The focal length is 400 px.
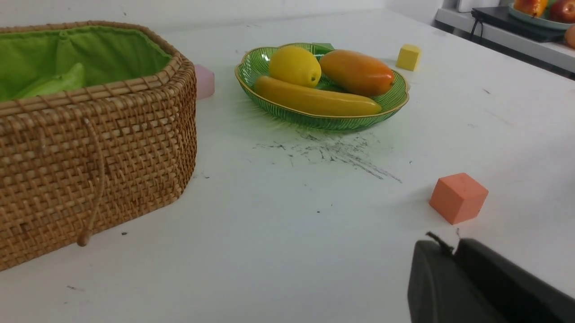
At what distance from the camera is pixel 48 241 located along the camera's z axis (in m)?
0.31

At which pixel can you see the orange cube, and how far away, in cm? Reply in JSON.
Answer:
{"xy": [457, 197], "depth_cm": 39.9}

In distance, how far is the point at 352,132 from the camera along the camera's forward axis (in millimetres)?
548

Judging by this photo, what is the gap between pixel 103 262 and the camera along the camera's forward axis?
322 mm

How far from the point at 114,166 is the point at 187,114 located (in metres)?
0.08

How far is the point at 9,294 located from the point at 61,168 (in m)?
0.10

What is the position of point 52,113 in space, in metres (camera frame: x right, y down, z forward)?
(-0.157, -0.035, 0.270)

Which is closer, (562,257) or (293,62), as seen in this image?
(562,257)

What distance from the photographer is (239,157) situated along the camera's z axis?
0.47m

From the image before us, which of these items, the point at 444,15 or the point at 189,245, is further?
the point at 444,15

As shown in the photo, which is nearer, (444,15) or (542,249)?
(542,249)

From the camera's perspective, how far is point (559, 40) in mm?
1094

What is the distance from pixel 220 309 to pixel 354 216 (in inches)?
6.86

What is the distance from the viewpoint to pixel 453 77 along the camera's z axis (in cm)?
76.1

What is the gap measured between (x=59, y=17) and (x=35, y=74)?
32.7cm

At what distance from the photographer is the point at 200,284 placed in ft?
1.04

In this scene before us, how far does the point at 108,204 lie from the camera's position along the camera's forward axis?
339mm

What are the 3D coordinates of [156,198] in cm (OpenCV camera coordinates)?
(-12.2, 3.0, 37.2)
